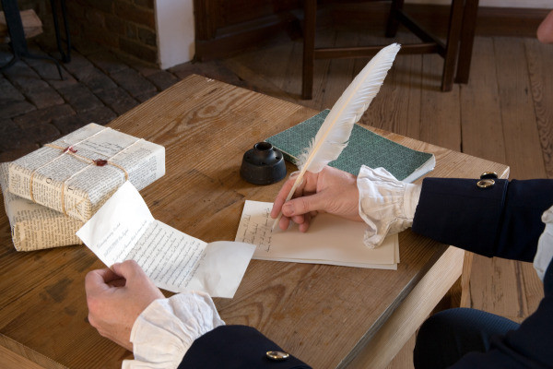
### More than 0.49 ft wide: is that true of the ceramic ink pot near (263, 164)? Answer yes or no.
No.

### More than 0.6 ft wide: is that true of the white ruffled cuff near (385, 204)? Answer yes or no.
No.

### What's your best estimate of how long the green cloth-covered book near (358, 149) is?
0.9 ft.

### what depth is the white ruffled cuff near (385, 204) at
4.5 ft.

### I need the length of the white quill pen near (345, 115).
1.0 ft.

